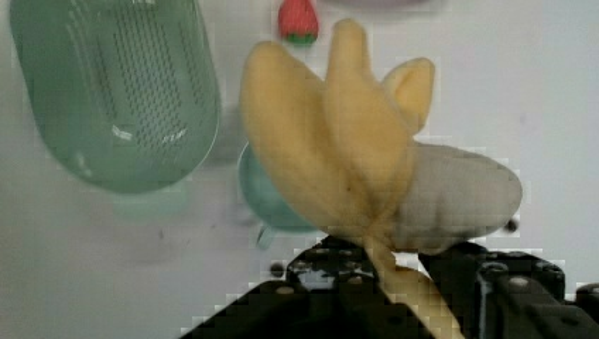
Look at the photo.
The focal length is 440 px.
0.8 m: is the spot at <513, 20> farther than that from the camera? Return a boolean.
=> false
